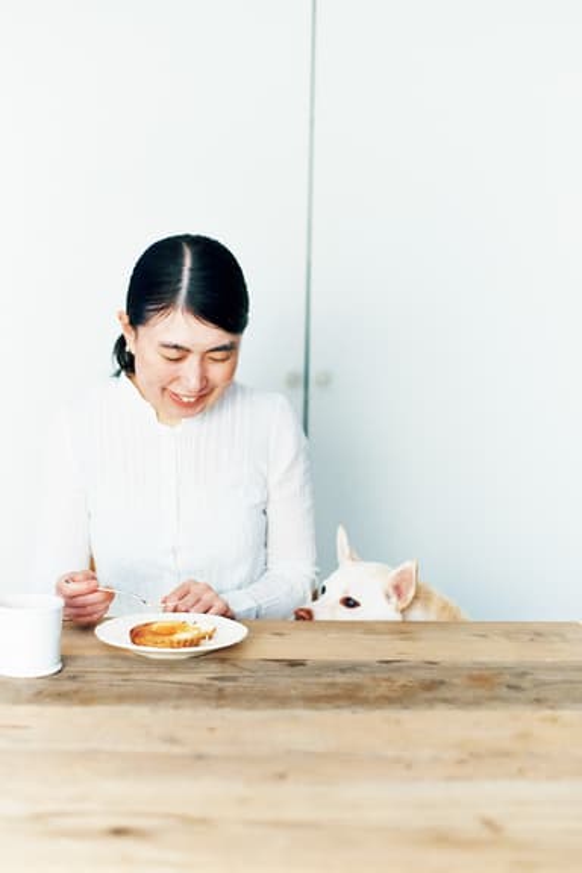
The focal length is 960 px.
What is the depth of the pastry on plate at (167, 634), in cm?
113.7
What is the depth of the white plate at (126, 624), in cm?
119.3
